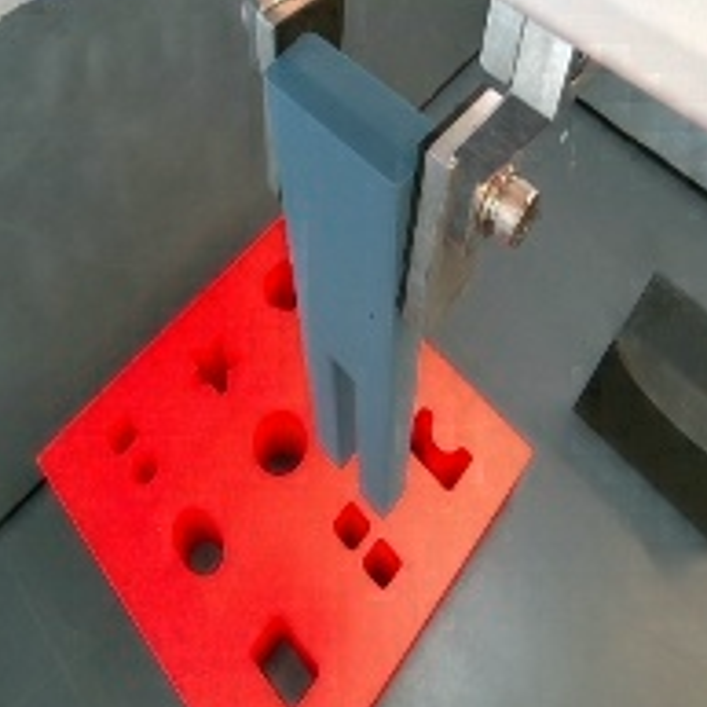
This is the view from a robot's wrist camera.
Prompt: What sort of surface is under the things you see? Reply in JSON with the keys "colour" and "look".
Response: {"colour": "grey", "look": "flat and smooth"}

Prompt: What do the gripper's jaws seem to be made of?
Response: Metal

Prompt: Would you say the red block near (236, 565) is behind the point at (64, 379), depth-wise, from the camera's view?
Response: No.

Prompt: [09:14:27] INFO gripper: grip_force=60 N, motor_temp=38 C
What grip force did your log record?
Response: 60 N

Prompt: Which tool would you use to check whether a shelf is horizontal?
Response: A spirit level

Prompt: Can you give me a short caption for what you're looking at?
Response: Gripper holding a two-pronged peg over a board with holes

